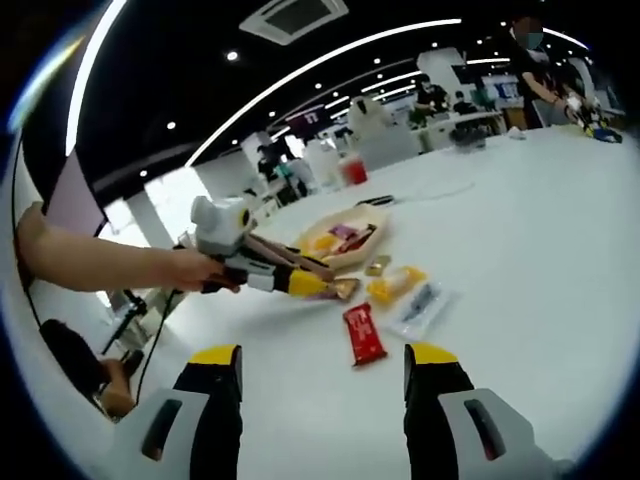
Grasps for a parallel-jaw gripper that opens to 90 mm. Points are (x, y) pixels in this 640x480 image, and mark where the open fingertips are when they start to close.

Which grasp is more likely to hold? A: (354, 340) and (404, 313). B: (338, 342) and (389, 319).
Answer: B

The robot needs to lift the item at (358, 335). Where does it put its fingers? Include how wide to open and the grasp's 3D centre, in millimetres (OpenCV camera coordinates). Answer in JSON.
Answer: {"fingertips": [[343, 341], [385, 324]], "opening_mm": 49, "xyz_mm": [43, 91, 210]}

